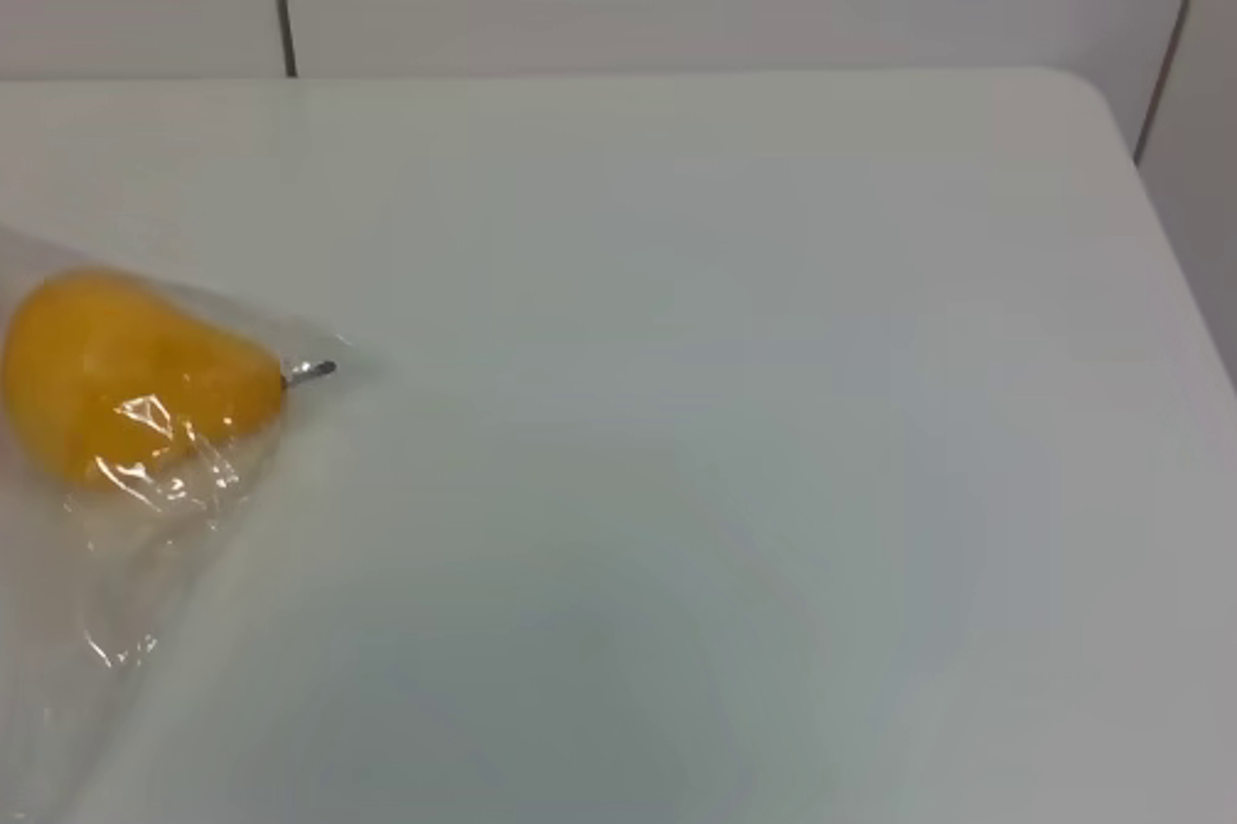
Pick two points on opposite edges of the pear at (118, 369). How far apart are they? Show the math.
Physical span ≈ 7.7 cm
Edge pixels: (6, 413), (222, 329)
Apparent span = √((222 - 6)² + (413 - 329)²) = 232 px
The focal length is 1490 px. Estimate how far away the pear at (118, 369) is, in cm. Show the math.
Depth = focal length × physical span / apparent span = 1490 × 7.7 / 232 = 49.5 cm
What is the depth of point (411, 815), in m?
0.432
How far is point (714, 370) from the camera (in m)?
0.548
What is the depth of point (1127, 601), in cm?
47.6
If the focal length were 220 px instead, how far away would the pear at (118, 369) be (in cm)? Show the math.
Depth = focal length × physical span / apparent span = 220 × 7.7 / 232 = 7.3 cm
